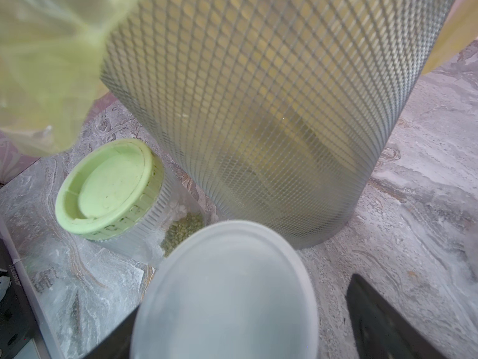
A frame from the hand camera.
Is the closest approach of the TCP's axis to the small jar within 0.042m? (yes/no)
no

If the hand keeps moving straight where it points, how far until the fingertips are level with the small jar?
0.061m

